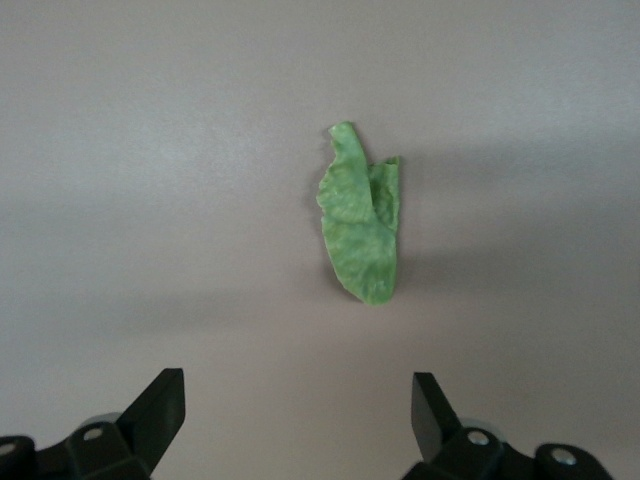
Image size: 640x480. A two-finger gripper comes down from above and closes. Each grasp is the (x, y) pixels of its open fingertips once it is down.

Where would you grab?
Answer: [[305, 214], [410, 215]]

